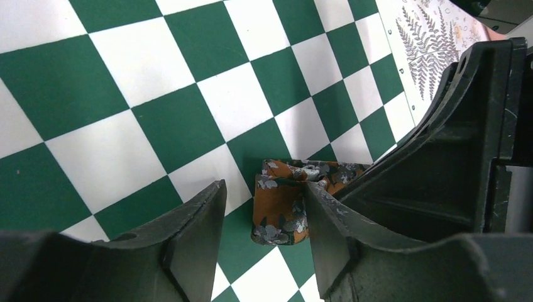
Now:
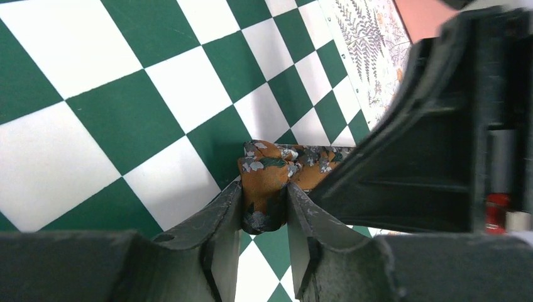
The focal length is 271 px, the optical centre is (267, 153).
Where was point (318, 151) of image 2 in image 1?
[355, 169]
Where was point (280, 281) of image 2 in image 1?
[299, 289]
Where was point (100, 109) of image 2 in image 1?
[157, 117]
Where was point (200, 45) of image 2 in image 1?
[249, 61]
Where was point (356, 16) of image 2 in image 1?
[427, 30]
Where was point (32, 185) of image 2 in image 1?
[100, 175]
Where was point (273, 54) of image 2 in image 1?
[321, 69]
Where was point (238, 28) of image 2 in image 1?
[288, 44]
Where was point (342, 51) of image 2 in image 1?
[400, 65]
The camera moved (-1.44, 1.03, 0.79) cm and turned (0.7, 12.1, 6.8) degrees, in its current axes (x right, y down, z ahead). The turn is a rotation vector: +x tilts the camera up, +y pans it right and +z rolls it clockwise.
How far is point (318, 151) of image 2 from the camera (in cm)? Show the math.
Same point in image 1: (355, 169)
Lens distortion: small
Corrected for the turn = (355, 169) rotated by (-0.7, -12.1, -6.8) degrees = (297, 165)
Shift in x = 297 - 318 = -21 px
Pixels from centre = 297 - 267 = 30 px
Depth = (focal length * move right - pixels from centre * move ahead) / shift = (271 * (-1.44) - 30 * 0.79) / (-21) = (-390.24 - 23.7) / (-21) = -413.94 / (-21) = 19.7 cm
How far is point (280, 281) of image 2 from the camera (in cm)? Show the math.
Same point in image 1: (299, 289)
Lens distortion: small
Corrected for the turn = (299, 289) rotated by (-0.7, -12.1, -6.8) degrees = (258, 291)
Shift in x = 258 - 280 = -22 px
Pixels from centre = 258 - 267 = -9 px
Depth = (focal length * move right - pixels from centre * move ahead) / shift = (271 * (-1.44) - (-9) * 0.79) / (-22) = (-390.24 - (-7.11)) / (-22) = -383.13 / (-22) = 17.4 cm
